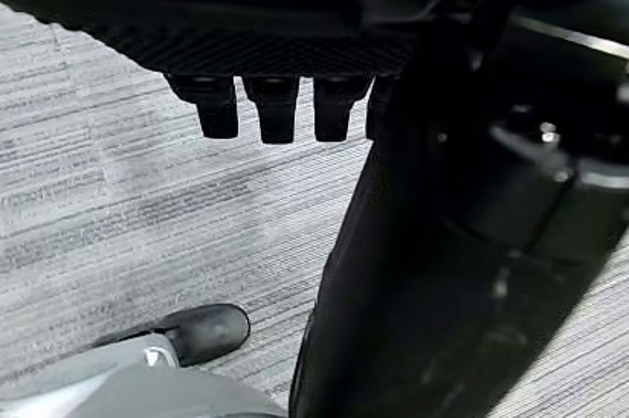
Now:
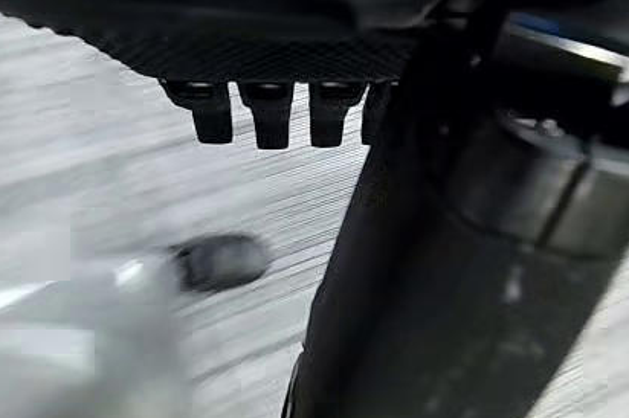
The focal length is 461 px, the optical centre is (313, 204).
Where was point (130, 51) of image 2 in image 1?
on the gripper
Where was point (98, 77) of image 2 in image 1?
hidden
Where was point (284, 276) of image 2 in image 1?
hidden
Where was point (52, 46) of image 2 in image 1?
hidden
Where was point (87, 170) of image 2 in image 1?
[219, 188]
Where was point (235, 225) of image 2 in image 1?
hidden
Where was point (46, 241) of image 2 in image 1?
[189, 252]
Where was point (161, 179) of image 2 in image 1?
[280, 194]
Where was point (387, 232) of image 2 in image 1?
on the gripper
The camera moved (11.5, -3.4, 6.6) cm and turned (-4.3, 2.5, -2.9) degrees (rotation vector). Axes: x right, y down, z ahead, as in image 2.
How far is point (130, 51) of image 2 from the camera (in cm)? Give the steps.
Match in image 1: it moves with the camera, so can't triangulate
Depth ≈ 7.7 cm
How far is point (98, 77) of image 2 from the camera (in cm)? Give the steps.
Match in image 1: hidden, so can't triangulate
Depth ≈ 55.7 cm
